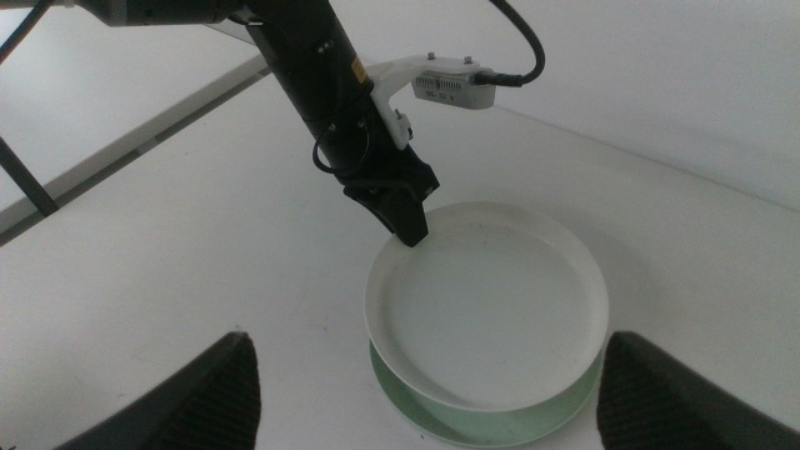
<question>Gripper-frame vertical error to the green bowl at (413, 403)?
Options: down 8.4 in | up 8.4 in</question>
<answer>down 8.4 in</answer>
